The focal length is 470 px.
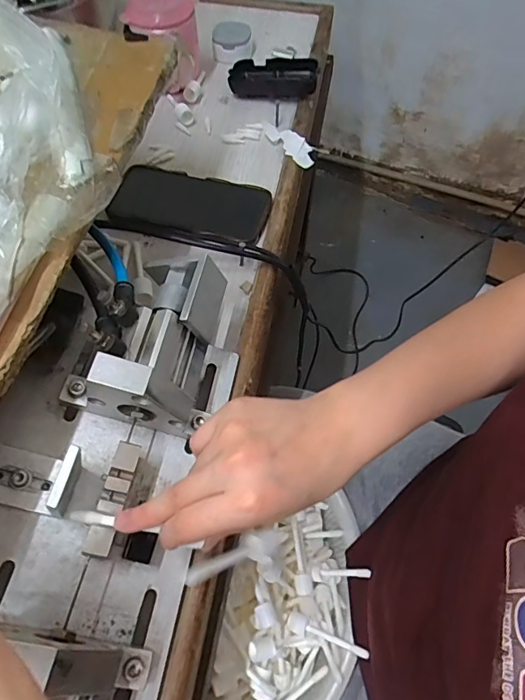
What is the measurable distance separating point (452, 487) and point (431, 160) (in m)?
1.379

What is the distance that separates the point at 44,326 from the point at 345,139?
144.4 cm

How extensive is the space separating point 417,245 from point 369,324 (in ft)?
1.266

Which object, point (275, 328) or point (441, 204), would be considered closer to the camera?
point (275, 328)

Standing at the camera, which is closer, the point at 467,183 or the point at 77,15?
the point at 77,15

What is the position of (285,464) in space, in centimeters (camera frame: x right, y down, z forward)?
(1.3, 6.3, 25.9)

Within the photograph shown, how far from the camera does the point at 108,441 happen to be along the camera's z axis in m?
0.347

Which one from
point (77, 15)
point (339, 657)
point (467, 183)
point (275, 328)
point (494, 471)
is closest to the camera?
point (494, 471)

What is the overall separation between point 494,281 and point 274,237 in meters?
1.159

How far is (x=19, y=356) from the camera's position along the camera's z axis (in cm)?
28.1

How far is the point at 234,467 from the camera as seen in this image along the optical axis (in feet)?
0.825

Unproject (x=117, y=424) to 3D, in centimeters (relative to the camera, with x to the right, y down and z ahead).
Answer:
(-10.7, 5.5, 35.3)

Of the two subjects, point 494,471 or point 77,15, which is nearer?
point 494,471

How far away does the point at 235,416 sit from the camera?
0.275 m

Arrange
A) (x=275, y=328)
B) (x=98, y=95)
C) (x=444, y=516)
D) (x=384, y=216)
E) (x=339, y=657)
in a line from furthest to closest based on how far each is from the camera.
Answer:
(x=384, y=216) > (x=275, y=328) > (x=339, y=657) > (x=98, y=95) > (x=444, y=516)

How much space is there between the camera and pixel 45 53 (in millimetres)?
315

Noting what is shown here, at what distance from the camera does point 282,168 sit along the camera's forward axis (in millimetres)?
544

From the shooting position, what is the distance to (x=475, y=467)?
291mm

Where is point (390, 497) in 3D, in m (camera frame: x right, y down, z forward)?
(0.134, 0.155, 0.496)

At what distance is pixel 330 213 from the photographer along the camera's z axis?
1.650 m

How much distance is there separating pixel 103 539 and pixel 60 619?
0.188 feet

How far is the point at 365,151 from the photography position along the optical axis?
1539 mm

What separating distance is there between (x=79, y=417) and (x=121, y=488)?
7.2cm
